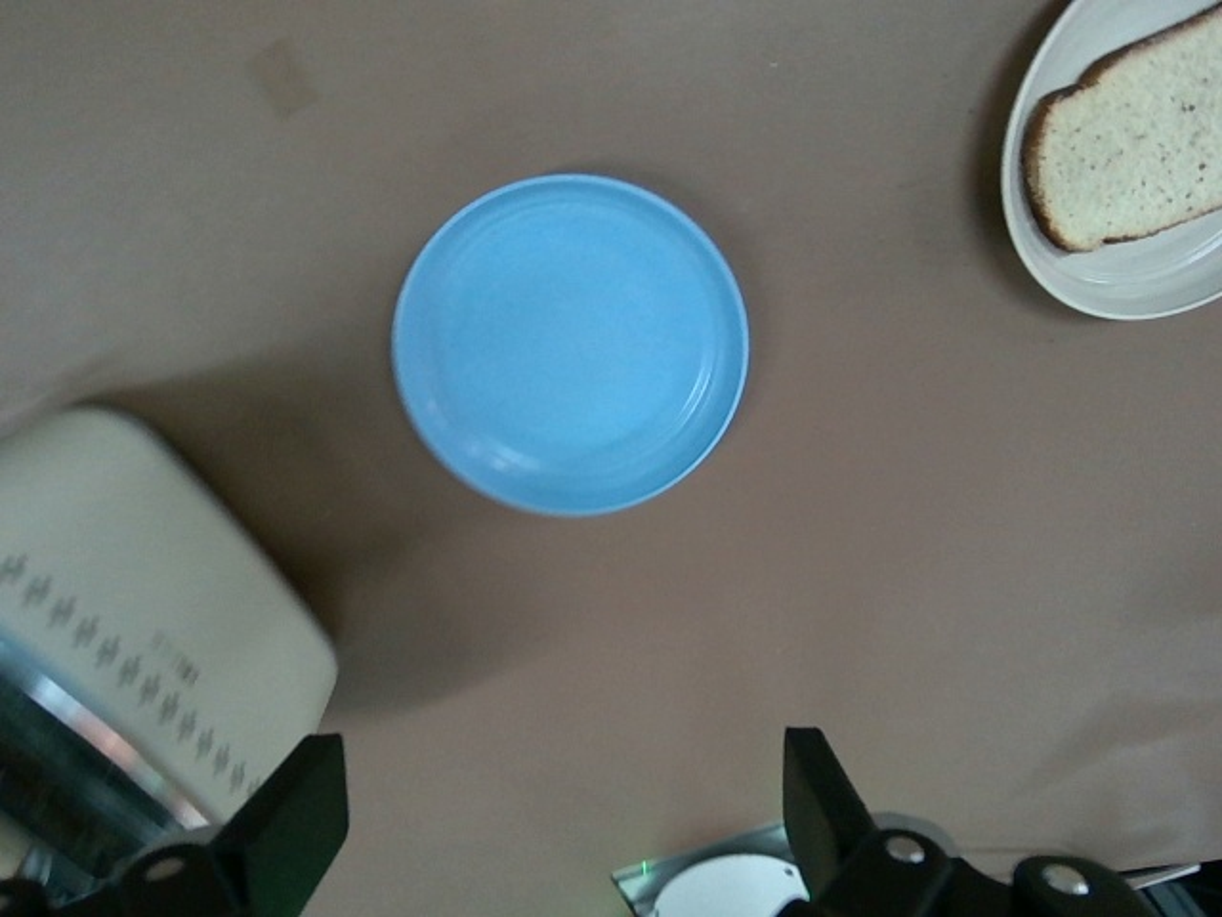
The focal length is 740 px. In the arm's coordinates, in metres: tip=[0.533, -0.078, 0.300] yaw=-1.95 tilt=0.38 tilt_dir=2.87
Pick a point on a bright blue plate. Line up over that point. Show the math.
Bright blue plate: at (569, 344)
Spot straight below the gripper: (574, 343)
Error right in the image ≈ -0.003 m
Error up in the image ≈ -0.001 m
Image right, in the arm's axes = (cos(yaw), sin(yaw)) = (cos(-1.95), sin(-1.95)) = (-0.370, -0.929)
Image up, in the arm's axes = (-sin(yaw), cos(yaw)) = (0.929, -0.370)
Move = error right × image right + error up × image up = -0.003 × (-0.370, -0.929) + (-0.001) × (0.929, -0.370) = (0.000, 0.003) m
Target = tip + move = (0.533, -0.078) + (0.000, 0.003) = (0.533, -0.075) m
Distance to move = √(0.000² + 0.003²) = 0.003 m
Already lined up (within 0.02 m)? 0.003 < 0.02, so yes
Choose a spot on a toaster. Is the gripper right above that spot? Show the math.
Toaster: at (134, 612)
Spot straight below the gripper: (574, 343)
Error right in the image ≈ -0.221 m
Error up in the image ≈ -0.092 m
Image right, in the arm's axes = (cos(yaw), sin(yaw)) = (cos(-1.95), sin(-1.95)) = (-0.370, -0.929)
Image up, in the arm's axes = (-sin(yaw), cos(yaw)) = (0.929, -0.370)
Move = error right × image right + error up × image up = -0.221 × (-0.370, -0.929) + (-0.092) × (0.929, -0.370) = (-0.004, 0.239) m
Target = tip + move = (0.533, -0.078) + (-0.004, 0.239) = (0.529, 0.161) m
Distance to move = √((-0.004)² + 0.239²) = 0.239 m
Lined up (within 0.02 m)? 0.239 ≥ 0.02, so no
